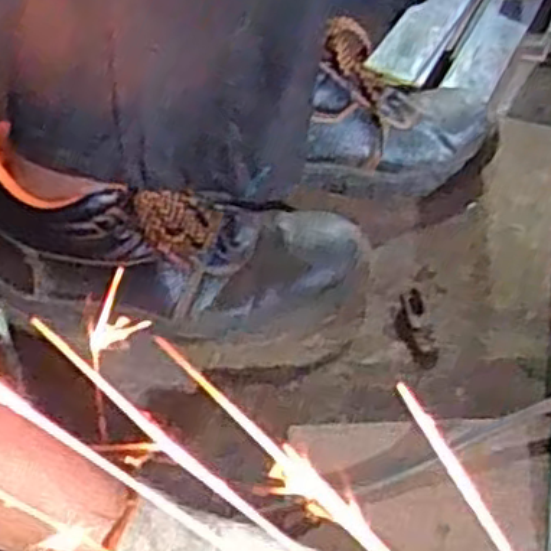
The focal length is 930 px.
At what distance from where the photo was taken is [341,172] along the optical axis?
0.715 metres

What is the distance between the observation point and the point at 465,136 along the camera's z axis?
0.739 m

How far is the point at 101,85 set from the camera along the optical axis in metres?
0.482

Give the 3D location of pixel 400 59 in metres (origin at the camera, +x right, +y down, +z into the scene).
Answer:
(0.112, -0.194, 0.835)

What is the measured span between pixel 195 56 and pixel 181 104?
0.114ft

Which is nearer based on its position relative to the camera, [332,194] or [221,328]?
[221,328]

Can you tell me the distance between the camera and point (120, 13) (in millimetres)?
437

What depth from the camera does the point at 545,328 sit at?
0.627m

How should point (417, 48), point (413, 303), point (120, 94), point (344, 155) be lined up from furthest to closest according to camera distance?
point (417, 48) → point (344, 155) → point (413, 303) → point (120, 94)

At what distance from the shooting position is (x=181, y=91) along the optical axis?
0.478 meters

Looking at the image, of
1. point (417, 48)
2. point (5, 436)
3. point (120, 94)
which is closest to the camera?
point (5, 436)

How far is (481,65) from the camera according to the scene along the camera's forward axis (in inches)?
33.69

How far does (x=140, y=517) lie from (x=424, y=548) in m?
0.186

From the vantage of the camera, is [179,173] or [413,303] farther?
[413,303]

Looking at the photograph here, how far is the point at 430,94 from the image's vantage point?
754 millimetres

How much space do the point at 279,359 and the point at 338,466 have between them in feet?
0.452

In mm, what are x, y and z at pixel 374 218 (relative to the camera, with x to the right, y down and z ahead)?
(78, -45, 726)

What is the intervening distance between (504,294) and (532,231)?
7.5 centimetres

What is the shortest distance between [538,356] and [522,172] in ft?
0.656

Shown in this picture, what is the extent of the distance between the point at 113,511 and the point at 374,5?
0.546 metres

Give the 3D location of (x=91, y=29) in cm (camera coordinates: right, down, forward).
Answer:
(-8.7, -11.7, 45.1)

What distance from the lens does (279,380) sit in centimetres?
62.7

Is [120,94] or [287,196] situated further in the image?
[287,196]
